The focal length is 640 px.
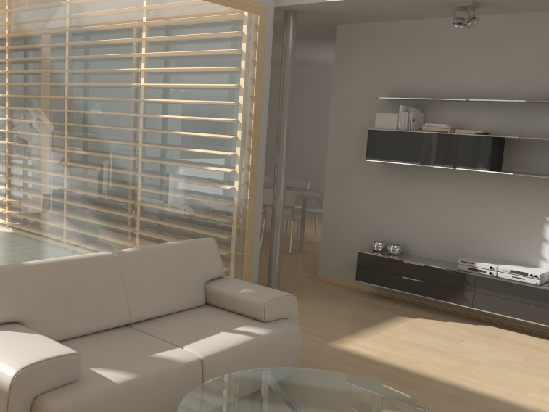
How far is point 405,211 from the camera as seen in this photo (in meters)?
6.39

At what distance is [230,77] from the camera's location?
218 inches

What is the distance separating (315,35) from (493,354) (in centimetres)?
424

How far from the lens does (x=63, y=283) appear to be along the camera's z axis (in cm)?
347

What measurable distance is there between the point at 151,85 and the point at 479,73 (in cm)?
295

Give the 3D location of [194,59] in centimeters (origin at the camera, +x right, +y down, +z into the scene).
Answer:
(-64, -118, 518)

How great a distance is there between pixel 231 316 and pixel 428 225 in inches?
111

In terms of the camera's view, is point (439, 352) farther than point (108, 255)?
Yes

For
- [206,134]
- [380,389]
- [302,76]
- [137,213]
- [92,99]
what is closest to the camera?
[380,389]

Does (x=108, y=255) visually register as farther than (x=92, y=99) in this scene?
No

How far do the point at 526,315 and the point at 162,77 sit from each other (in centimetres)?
355

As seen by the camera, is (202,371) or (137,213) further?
(137,213)

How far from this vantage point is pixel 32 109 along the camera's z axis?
13.5 feet

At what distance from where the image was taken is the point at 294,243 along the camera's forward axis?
9.10 m

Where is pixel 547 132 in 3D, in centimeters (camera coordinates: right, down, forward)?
(229, -62, 553)

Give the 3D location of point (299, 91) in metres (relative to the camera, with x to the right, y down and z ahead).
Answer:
(0.46, -2.07, 11.76)

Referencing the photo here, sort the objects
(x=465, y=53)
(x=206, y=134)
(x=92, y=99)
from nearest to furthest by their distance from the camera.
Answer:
(x=92, y=99)
(x=206, y=134)
(x=465, y=53)

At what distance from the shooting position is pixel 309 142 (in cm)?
1170

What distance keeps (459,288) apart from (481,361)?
1.04m

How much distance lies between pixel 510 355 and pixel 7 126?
13.1 feet

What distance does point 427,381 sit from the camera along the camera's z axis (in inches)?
172

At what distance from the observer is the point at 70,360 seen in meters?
2.89

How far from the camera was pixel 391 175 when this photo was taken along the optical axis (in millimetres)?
6459
